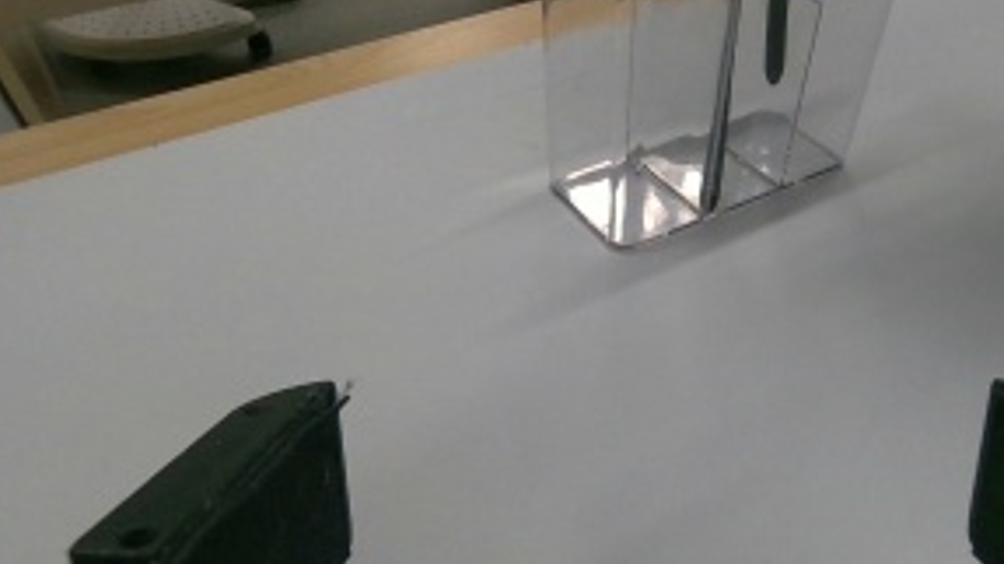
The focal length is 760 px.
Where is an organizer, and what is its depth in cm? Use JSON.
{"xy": [711, 50], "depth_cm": 25.5}
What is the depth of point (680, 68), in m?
0.254
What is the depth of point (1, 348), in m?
0.264
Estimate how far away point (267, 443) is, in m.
0.079
